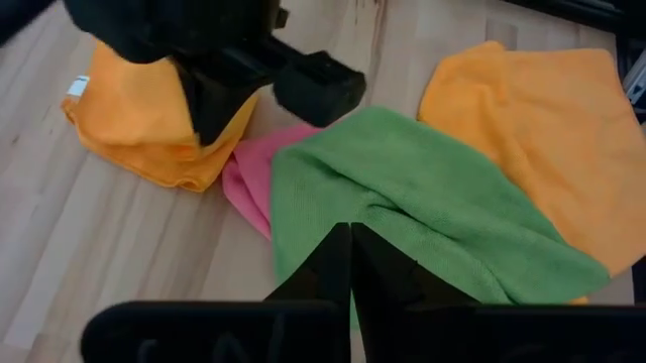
1. From the camera's viewpoint, is the surface at (45,213) closer in than the surface at (539,49)? Write 1 for yes and 0 for no.
1
2. How far does the surface at (456,103) sit from the surface at (92,119)? Roughly is fine.
0.38 m
3. Need to know the nearer one: the surface at (591,209) or the surface at (345,165).
The surface at (345,165)
4. So which is further, the surface at (319,202) or the surface at (456,103)?
The surface at (456,103)
5. Using depth, how far is the surface at (539,49) from the surface at (319,202)? Roughly is fine.
0.38 m
6. How far does the camera sit from the surface at (92,119)? Roughly is fine.
0.30 m
